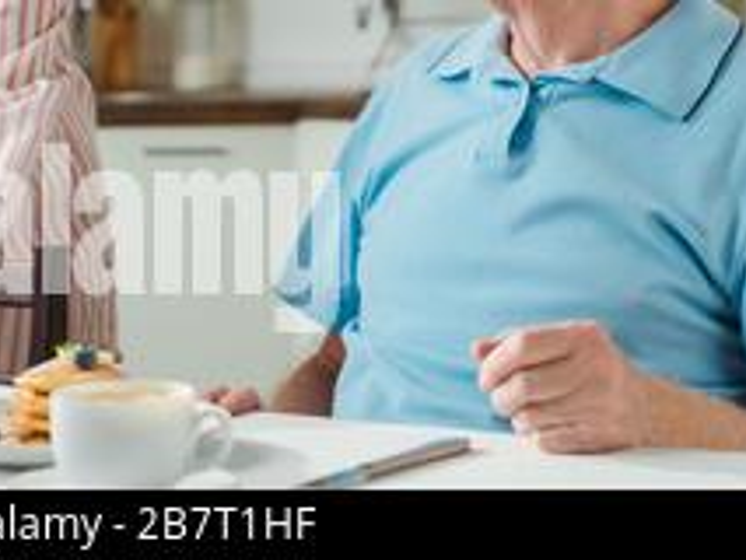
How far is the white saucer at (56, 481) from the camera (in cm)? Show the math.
Opposite edges: (8, 479), (240, 479)
Physical size ~ 13.3 cm
Size in the image = 240 - 8 = 232 px
Focal length ~ 1850 px
Distance from the camera = focal length * physical size / size in the image = 1850 * 13.3 / 232 = 106.1 cm
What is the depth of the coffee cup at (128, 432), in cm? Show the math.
Opposite edges: (50, 432), (228, 432)
Physical size ~ 10.1 cm
Size in the image = 228 - 50 = 178 px
Distance from the camera = focal length * physical size / size in the image = 1850 * 10.1 / 178 = 105.0 cm
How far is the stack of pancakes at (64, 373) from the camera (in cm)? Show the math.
Opposite edges: (8, 439), (109, 350)
Physical size ~ 8.7 cm
Size in the image = sqrt((109 - 8)**2 + (439 - 350)**2) = 135 px
Distance from the camera = focal length * physical size / size in the image = 1850 * 8.7 / 135 = 119.2 cm
